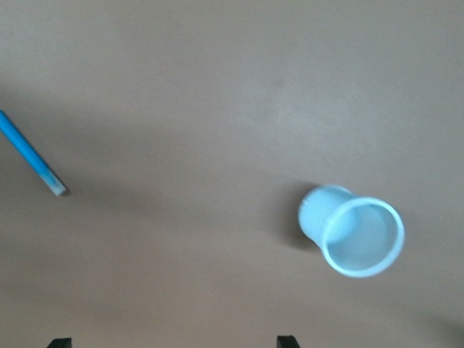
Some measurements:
In this image, is the blue cup at 353,233 narrower than 5 cm? Return a boolean.
False

What is the length of the blue cup at 353,233 at its widest or tallest, whichever is longer? Use a full sentence.
The maximum extent of the blue cup at 353,233 is roughly 12.6 cm.

What's the distance from my viewpoint to the blue marker at 27,151? Use a full sentence.
Seen from the camera, the blue marker at 27,151 lies at a depth of 44.1 cm.

